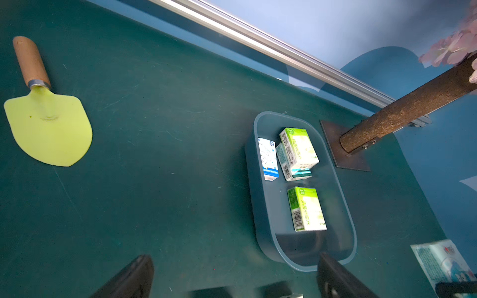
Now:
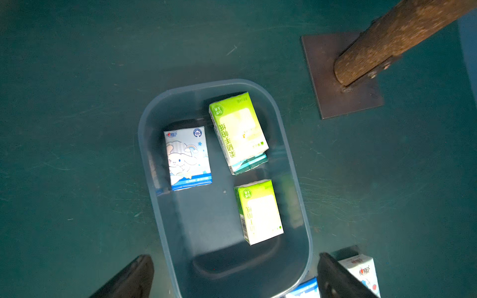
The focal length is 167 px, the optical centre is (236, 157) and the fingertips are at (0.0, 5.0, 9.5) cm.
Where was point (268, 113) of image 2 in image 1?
[318, 144]
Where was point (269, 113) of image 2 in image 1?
[318, 144]
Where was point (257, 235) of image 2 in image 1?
[310, 224]
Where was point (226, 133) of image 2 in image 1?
[296, 144]
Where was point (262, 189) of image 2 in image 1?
[311, 192]
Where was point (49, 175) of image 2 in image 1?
[167, 139]
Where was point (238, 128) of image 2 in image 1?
[302, 144]
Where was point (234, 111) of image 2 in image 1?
[299, 135]
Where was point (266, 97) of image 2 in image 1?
[317, 134]
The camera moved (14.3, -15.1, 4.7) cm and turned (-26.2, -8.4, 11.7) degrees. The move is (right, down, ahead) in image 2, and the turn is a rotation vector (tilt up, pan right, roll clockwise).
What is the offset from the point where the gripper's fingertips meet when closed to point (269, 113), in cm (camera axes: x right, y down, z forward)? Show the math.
Match in image 1: (318, 144)
Lens distortion: small
With the camera's turn undone = (318, 144) rotated by (26.2, 8.4, -11.7) degrees = (357, 26)
Disparity in x = 357 - 269 = 88 px
Pixels from centre = 357 - 236 = 121 px
Depth = (focal length · move right - pixels from centre · move ahead) / disparity = (167 · 14.3 - 121 · 4.7) / 88 = (2388.1 - 568.7) / 88 = 1819.4 / 88 = 20.7 cm
Right of the camera ≈ 4.2 cm
Down from the camera ≈ -5.1 cm
Offset = (right, down, depth) - fingertips = (4.2, -5.1, 20.7) - (0.0, 5.0, 9.5) = (4.2, -10.1, 11.2) cm
Between the fingers? no
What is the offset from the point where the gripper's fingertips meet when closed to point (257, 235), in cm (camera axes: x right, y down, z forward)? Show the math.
Match in image 1: (310, 224)
Lens distortion: small
With the camera's turn undone = (310, 224) rotated by (26.2, 8.4, -11.7) degrees = (341, 128)
Disparity in y = 128 - 235 = -107 px
Pixels from centre = 128 - 157 = -29 px
Depth = (focal length · move down - pixels from centre · move ahead) / disparity = (167 · (-15.1) - (-29) · 4.7) / (-107) = (-2521.7 - (-136.3)) / (-107) = -2385.4 / (-107) = 22.3 cm
Right of the camera ≈ 2.8 cm
Down from the camera ≈ 9.6 cm
Offset = (right, down, depth) - fingertips = (2.8, 9.6, 22.3) - (0.0, 5.0, 9.5) = (2.8, 4.6, 12.8) cm
Between the fingers? no
